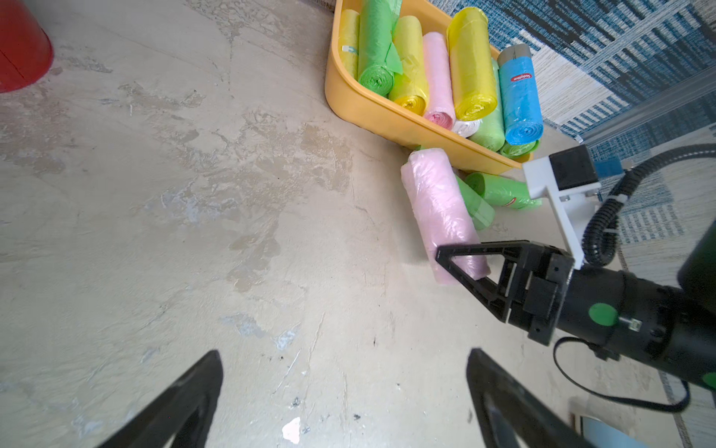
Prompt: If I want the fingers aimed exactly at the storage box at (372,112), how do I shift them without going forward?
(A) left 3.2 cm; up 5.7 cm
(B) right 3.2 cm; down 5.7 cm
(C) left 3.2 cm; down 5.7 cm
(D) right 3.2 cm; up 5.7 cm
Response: D

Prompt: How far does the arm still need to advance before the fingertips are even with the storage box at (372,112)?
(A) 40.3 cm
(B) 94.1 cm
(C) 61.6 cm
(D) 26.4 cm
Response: D

